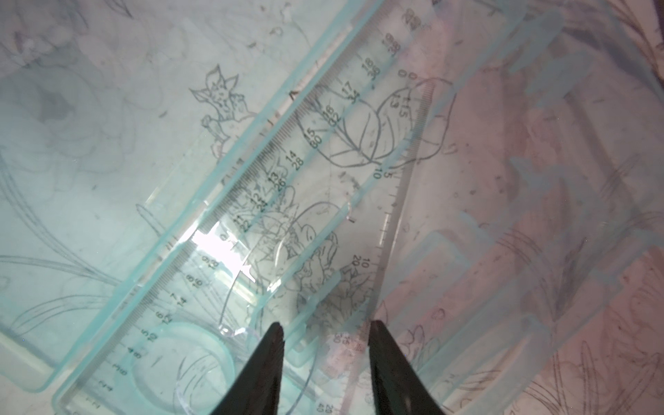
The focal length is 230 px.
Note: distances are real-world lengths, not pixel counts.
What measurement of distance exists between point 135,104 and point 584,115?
18.3cm

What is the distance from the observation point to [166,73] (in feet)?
0.29

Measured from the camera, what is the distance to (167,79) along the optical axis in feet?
0.29

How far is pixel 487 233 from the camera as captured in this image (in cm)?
10.5

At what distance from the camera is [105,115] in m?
0.09

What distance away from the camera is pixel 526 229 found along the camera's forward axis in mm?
105

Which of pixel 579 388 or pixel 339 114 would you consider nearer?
pixel 339 114

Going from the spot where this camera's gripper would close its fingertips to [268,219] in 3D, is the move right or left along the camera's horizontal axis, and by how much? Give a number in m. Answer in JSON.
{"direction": "left", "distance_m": 0.025}

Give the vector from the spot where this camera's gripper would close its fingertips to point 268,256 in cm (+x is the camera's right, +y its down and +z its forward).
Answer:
(-2.6, -2.9, 0.7)

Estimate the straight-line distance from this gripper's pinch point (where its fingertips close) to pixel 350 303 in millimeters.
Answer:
18

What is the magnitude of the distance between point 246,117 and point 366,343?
109 millimetres

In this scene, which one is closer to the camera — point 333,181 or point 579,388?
point 333,181

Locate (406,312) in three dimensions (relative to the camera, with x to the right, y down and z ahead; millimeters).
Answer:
(38, 48, 109)

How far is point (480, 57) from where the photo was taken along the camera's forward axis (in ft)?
0.30

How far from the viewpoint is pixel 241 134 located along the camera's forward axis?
0.308ft

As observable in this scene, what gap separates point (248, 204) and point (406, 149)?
70 millimetres

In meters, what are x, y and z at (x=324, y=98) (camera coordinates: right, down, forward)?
(0.000, -0.039, 0.093)

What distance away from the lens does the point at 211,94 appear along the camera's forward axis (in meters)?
0.09

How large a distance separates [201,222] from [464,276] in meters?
0.12

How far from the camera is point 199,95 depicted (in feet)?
0.30

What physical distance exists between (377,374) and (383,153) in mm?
78

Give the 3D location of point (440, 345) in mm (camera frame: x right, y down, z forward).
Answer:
(56, 64, 113)

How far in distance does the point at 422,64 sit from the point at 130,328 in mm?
164

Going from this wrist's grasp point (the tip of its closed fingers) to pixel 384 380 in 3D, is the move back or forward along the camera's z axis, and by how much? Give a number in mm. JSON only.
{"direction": "back", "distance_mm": 19}
